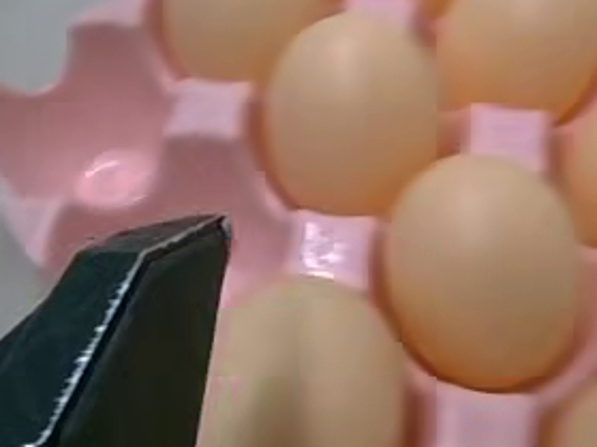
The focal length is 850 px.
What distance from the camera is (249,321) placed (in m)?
0.143

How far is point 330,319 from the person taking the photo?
0.142m

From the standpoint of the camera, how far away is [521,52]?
0.185m

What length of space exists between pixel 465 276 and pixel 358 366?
0.027 meters

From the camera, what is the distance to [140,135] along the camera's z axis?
8.32 inches

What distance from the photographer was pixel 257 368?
0.138 m

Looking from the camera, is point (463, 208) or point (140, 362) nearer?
point (140, 362)

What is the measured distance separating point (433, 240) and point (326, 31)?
5.3cm

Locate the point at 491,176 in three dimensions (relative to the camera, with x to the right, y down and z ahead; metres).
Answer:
(0.036, -0.009, 0.155)

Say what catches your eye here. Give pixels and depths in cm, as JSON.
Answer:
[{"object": "carton", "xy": [212, 137], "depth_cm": 18.6}]

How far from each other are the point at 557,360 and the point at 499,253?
0.024 meters

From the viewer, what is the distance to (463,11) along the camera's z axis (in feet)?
0.621

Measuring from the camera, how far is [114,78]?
0.212 m

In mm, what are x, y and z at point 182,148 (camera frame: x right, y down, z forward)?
(-24, -16, 188)

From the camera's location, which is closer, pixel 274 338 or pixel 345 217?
pixel 274 338

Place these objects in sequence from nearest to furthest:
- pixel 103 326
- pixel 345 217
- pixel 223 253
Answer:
1. pixel 103 326
2. pixel 223 253
3. pixel 345 217

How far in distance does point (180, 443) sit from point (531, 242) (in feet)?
0.288

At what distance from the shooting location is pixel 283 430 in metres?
0.135
